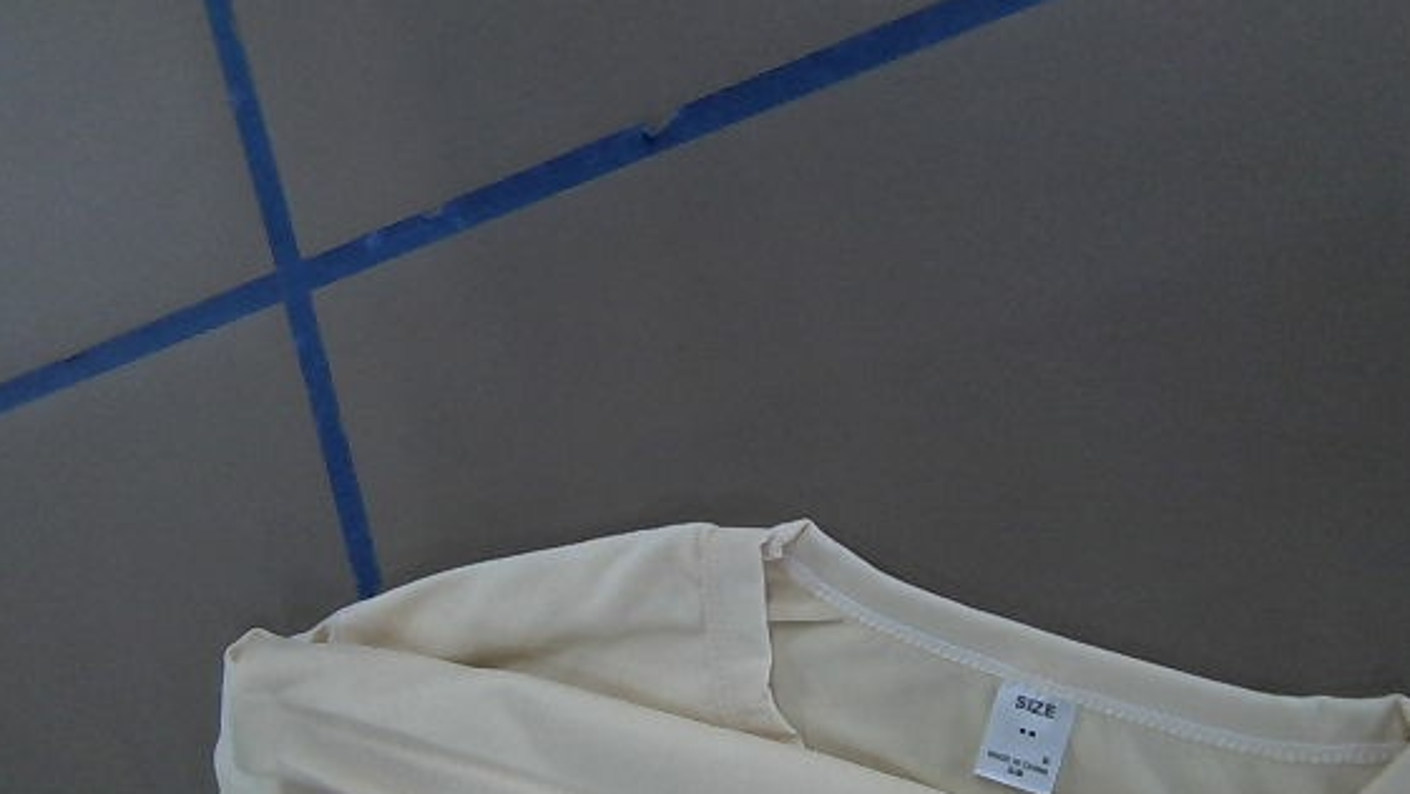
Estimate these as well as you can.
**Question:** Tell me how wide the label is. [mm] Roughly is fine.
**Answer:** 20 mm

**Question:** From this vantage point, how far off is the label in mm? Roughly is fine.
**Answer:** 305 mm

